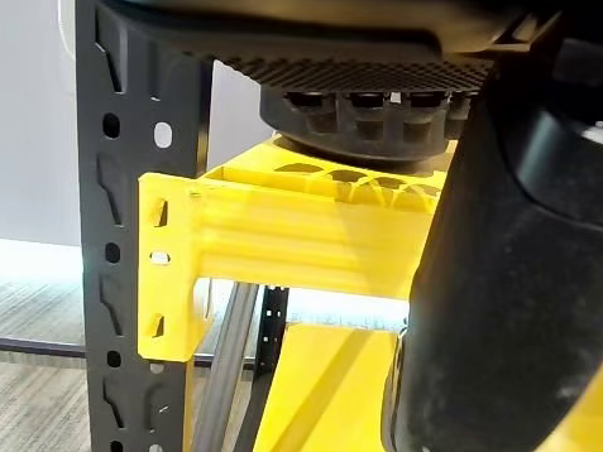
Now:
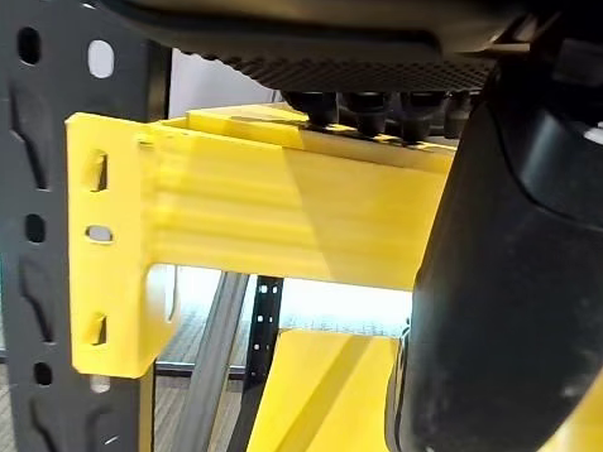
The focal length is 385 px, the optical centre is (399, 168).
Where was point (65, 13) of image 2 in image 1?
[137, 103]
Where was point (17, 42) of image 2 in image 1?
[102, 123]
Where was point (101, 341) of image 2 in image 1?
[159, 334]
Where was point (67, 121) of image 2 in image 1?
[139, 179]
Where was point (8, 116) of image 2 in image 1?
[94, 174]
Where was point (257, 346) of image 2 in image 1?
[266, 338]
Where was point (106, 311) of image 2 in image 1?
[164, 312]
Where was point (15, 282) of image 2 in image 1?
[96, 292]
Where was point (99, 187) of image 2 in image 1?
[160, 224]
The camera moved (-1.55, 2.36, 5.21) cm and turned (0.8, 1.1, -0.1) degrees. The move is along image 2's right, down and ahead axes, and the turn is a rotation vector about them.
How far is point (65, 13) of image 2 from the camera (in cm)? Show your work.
Match in image 1: (137, 103)
Lens distortion: small
Without the rotation = (137, 103) rotated by (-0.8, -1.1, 0.1) degrees = (127, 107)
Parallax in y = 107 - 13 = 94 px
Pixels from centre = 107 - 168 = -61 px
Depth = (focal length * move down - pixels from centre * move ahead) / parallax = (385 * 2.36 - (-61) * 5.21) / 94 = (908.6 - (-317.81)) / 94 = 1226.41 / 94 = 13.0 cm
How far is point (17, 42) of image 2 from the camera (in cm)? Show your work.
Match in image 1: (102, 123)
Lens distortion: small
Without the rotation = (102, 123) rotated by (-0.8, -1.1, 0.1) degrees = (91, 127)
Parallax in y = 127 - 42 = 85 px
Pixels from centre = 127 - 168 = -41 px
Depth = (focal length * move down - pixels from centre * move ahead) / parallax = (385 * 2.36 - (-41) * 5.21) / 85 = (908.6 - (-213.61)) / 85 = 1122.21 / 85 = 13.2 cm
